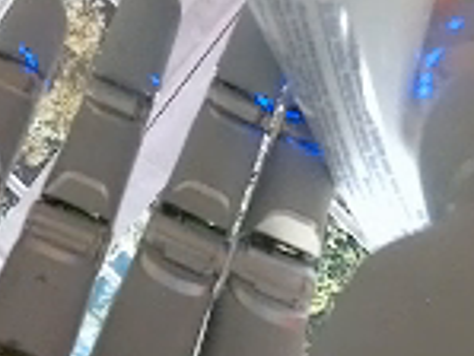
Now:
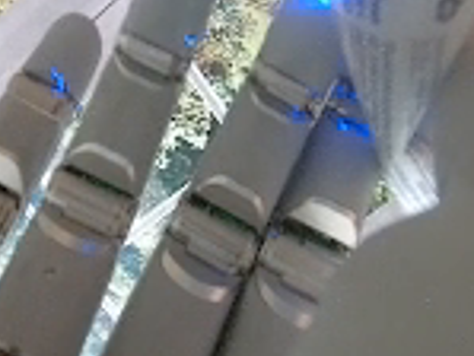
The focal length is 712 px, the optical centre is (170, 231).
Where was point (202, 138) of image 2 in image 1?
hidden
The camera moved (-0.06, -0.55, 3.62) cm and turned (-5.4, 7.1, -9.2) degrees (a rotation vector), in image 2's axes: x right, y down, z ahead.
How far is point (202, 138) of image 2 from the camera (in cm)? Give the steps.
Match in image 1: hidden, so can't triangulate
Depth ≈ 63.6 cm
